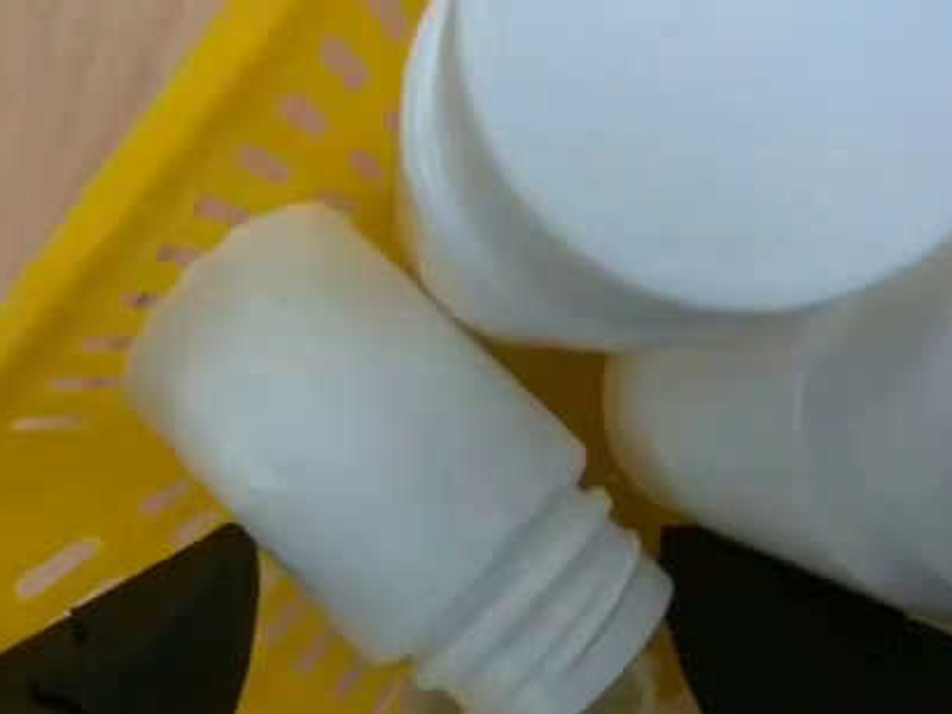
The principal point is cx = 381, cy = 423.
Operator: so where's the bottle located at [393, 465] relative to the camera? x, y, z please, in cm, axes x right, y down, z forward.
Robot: [0.1, 0.4, 8.6]
